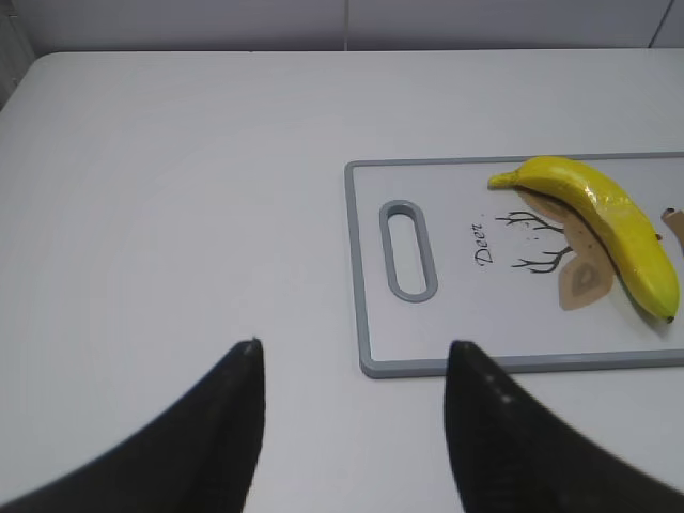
- Please estimate how far the grey-rimmed board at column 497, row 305 lies ahead of the gripper tips along its pointing axis. Give it in m. No need to be exact.
- 0.27 m
- Quick one: lateral offset from the jaws to the grey-rimmed board? Give it in m. No need to be exact.
- 0.12 m right
